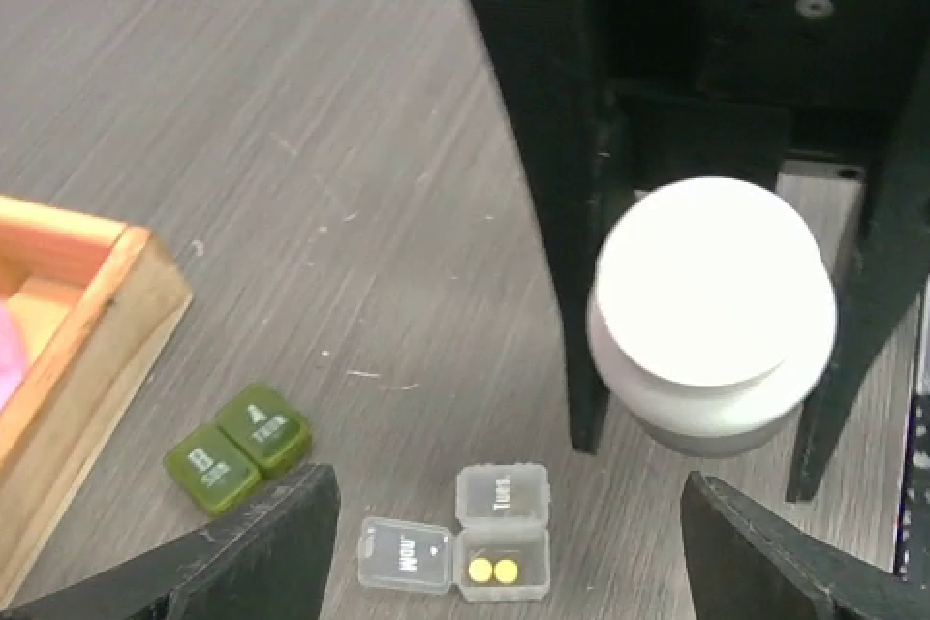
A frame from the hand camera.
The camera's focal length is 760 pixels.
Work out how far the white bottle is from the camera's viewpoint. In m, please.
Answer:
0.133
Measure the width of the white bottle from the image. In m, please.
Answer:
0.045
